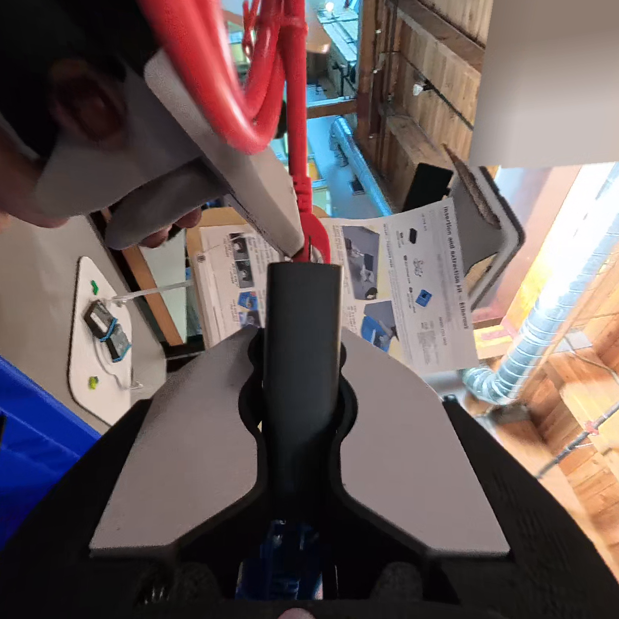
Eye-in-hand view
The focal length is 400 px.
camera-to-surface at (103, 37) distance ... 10.4 centimeters
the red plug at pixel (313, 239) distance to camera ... 12.4 centimeters
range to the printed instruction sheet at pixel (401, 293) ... 70.3 centimeters
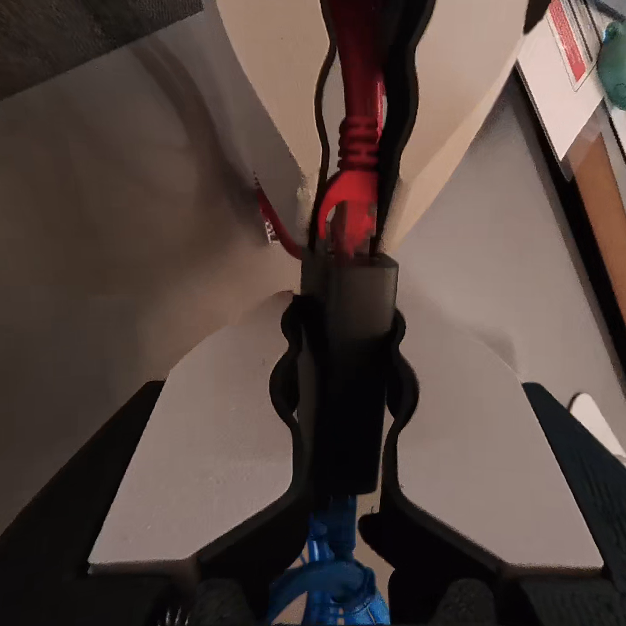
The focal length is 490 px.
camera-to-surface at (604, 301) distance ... 49.3 centimeters
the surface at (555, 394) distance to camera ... 42.5 centimeters
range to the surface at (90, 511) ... 7.1 centimeters
